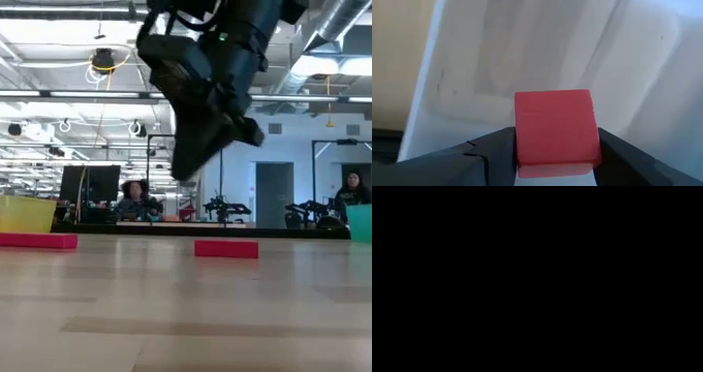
What distance lies between the red block at (555, 129) and the tips of the gripper, in millimeters?
18 millimeters.

